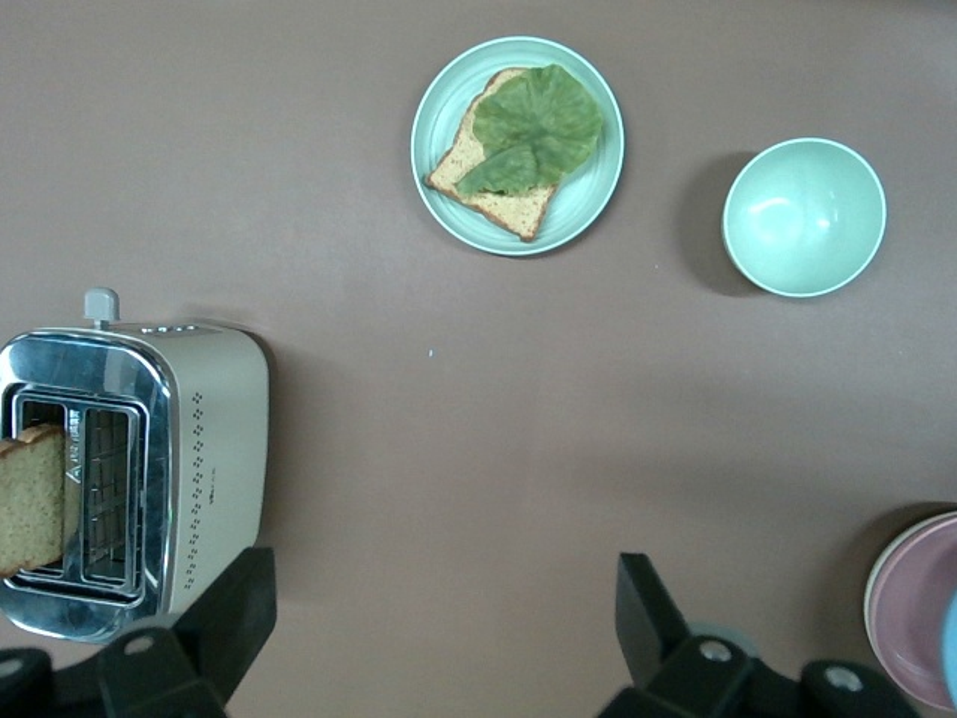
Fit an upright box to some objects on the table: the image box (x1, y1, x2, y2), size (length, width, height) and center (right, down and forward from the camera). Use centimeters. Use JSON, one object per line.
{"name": "mint green bowl", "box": [722, 138, 887, 298], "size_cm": [13.3, 13.2, 4.1], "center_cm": [29.3, -12.7, 52.8]}
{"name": "mint green plate", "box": [411, 37, 624, 256], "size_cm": [19.8, 19.8, 1.8], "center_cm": [3.7, -20.2, 55.6]}

